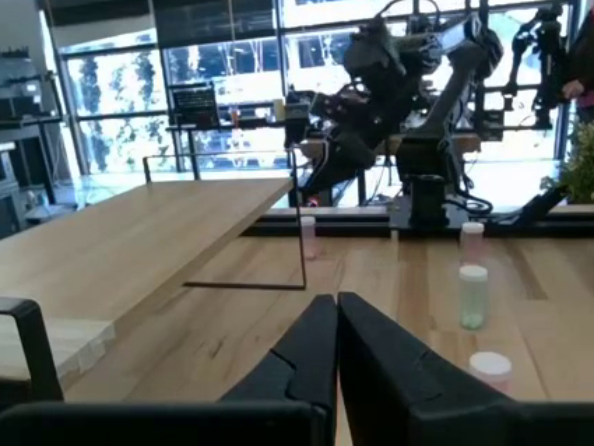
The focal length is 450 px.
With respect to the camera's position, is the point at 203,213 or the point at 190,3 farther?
the point at 190,3

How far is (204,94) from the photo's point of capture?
3.887m

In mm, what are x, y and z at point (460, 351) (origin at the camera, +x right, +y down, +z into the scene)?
(156, 123, 429)

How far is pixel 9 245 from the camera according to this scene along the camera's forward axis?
36.4 centimetres

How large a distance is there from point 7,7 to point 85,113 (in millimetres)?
1037

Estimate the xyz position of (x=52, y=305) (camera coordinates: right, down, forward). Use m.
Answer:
(-0.135, 0.045, 0.245)

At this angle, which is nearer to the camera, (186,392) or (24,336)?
(24,336)

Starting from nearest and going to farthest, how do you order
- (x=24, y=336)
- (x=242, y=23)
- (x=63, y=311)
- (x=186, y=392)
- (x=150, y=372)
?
1. (x=24, y=336)
2. (x=63, y=311)
3. (x=186, y=392)
4. (x=150, y=372)
5. (x=242, y=23)

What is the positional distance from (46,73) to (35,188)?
108.0 centimetres

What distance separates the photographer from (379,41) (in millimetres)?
565

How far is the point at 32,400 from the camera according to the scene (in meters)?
0.179

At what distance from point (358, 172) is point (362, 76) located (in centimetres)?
12.2

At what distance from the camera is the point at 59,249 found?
346 millimetres

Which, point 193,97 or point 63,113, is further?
point 63,113

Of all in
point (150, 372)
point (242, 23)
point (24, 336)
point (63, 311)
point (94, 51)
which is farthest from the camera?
point (94, 51)

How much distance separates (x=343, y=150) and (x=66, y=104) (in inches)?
175.22

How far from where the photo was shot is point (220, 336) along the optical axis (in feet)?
1.604

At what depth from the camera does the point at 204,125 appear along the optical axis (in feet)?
12.921

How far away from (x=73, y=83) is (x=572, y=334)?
4.671 metres

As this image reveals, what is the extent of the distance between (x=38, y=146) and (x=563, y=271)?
173.12 inches

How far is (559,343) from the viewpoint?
0.427m

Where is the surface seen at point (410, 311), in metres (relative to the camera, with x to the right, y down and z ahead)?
(0.128, 0.100, 0.513)

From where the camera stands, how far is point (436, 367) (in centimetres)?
6.8
